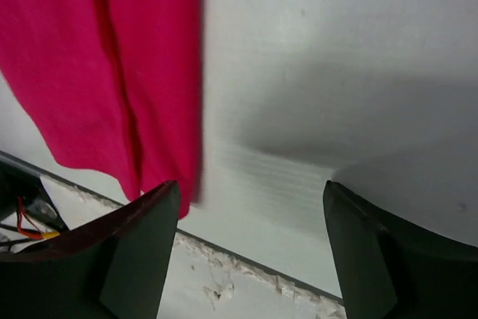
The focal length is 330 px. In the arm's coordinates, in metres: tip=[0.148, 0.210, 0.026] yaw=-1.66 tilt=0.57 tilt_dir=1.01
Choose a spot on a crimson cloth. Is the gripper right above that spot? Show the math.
Crimson cloth: pixel (95, 22)
Spot straight below the gripper: (273, 159)
Offset right in the picture ≈ -0.096 m
Offset up in the picture ≈ 0.060 m
Picture right, in the arm's axes = (cos(yaw), sin(yaw)) = (cos(-1.66), sin(-1.66)) = (-0.089, -0.996)
Picture up, in the arm's axes = (-sin(yaw), cos(yaw)) = (0.996, -0.089)
Move = offset right × picture right + offset up × picture up = -0.096 × (-0.089, -0.996) + 0.060 × (0.996, -0.089) = (0.068, 0.090) m
Target = tip + move = (0.148, 0.210) + (0.068, 0.090) = (0.216, 0.300) m
Length of the move = √(0.068² + 0.090²) = 0.113 m
Lined up (within 0.02 m)? 0.113 ≥ 0.02, so no
